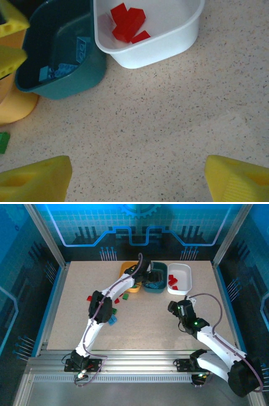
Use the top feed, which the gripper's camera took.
How much approach distance remains between the fingertips and the green lego at 4,141? Answer: 7.4 inches
Alignment to the white bin at 147,46, two components please: lateral and vertical. Answer: right by 0.6 inches, then up by 1.6 inches
What is the fingertip distance to the orange-yellow bin at 16,107? Answer: 12.1 inches
